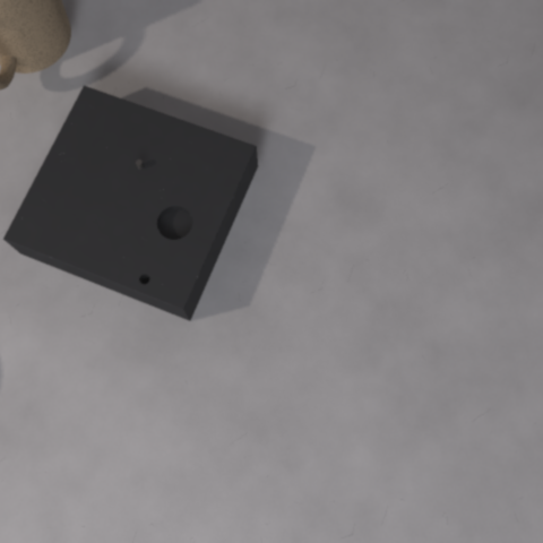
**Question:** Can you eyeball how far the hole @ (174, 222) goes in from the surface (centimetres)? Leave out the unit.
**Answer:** 0.8

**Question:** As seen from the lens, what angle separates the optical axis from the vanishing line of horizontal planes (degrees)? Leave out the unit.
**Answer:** 74

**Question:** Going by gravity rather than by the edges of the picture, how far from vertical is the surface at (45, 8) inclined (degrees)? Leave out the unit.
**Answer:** 3

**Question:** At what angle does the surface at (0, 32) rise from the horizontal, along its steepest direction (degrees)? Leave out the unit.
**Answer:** 87

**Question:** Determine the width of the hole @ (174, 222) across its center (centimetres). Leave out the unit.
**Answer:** 2.3

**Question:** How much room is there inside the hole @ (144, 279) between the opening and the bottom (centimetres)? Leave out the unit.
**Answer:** 0.8

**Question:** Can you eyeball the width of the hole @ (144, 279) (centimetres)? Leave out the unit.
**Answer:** 0.7

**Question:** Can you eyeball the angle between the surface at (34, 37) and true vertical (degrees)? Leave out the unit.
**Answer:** 4

